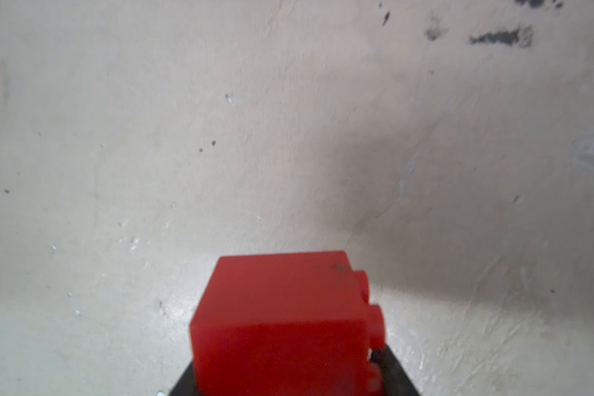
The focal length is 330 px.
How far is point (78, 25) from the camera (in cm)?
17.6
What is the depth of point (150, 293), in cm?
17.5
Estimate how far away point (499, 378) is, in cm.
14.4
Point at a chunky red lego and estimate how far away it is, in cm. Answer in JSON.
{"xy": [285, 326], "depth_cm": 7.1}
